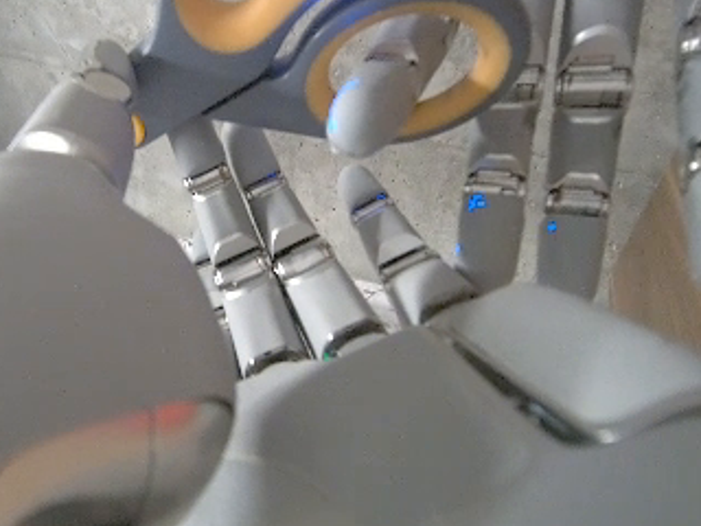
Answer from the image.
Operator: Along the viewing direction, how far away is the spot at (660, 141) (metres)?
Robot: 0.763
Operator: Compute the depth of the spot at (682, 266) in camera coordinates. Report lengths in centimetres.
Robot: 65.1
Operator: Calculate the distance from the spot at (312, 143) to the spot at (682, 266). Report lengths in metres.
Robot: 0.507
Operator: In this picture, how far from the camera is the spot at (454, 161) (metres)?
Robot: 0.835
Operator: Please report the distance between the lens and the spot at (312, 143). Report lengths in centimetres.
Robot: 88.0
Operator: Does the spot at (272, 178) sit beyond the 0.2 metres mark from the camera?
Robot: no
